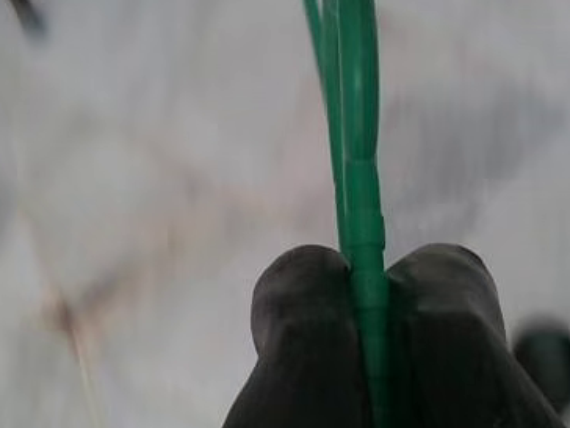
* **estimated depth of the surface at [257, 314] (m):** 0.09
* **distance camera to the surface at [132, 155] (m):** 0.71
* **straight-line distance the surface at [257, 314] to the surface at [434, 69] (m):** 0.58
* **farther from lens, the surface at [511, 76] or the surface at [110, 235]:** surface at [110, 235]
* **the surface at [434, 69] distance to camera (m):** 0.63
* **true distance the surface at [400, 176] to the surface at [511, 76] (m):** 0.14
* **the surface at [400, 176] depth (from camera) (m):** 0.63
